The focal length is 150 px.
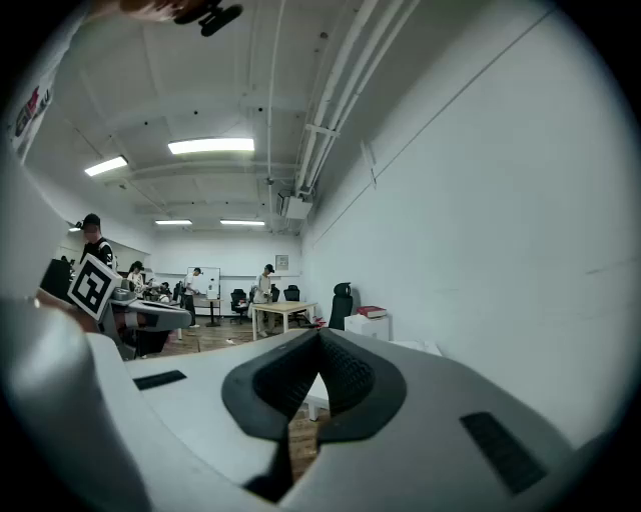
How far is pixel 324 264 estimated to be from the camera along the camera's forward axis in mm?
3026

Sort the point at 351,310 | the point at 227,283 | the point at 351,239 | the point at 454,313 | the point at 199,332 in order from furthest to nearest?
the point at 227,283
the point at 199,332
the point at 351,239
the point at 351,310
the point at 454,313

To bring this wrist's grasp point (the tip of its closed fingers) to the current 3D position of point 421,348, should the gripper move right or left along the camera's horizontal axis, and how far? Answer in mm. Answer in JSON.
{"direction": "right", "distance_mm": 567}

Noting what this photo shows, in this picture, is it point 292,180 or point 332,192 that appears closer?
point 332,192

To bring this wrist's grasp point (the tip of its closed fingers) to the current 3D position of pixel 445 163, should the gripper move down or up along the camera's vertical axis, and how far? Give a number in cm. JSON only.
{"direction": "up", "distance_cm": 61.1}

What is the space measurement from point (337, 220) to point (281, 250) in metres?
3.63

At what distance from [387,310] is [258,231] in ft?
17.27

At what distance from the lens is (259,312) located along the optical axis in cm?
319.0

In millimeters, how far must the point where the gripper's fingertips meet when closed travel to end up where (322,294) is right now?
3109

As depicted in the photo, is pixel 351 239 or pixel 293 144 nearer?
pixel 351 239

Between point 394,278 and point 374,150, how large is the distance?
1.33 m

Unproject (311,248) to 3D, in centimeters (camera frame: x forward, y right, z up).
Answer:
(405.5, -14.5, 14.9)

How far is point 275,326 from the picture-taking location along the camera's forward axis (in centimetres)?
384.5

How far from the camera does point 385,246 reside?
1299 millimetres

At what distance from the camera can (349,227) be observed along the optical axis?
6.550 feet

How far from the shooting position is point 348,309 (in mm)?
1550

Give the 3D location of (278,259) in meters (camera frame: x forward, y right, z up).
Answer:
(5.508, -1.423, -0.203)

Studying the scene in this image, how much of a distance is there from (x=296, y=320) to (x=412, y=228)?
419.6 cm

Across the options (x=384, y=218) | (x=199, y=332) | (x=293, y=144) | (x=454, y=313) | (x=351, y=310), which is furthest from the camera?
(x=199, y=332)

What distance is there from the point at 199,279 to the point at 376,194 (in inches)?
222.59

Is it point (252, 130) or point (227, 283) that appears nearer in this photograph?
point (252, 130)

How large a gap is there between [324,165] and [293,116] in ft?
4.21

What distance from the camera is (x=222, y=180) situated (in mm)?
3055

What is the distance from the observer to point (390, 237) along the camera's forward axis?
4.057 ft

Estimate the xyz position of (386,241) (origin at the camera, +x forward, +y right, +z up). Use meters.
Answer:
(1.285, 0.615, 0.113)

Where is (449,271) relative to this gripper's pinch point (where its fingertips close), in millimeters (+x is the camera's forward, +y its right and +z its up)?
(609, 774, -49)

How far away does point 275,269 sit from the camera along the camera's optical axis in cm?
540.5
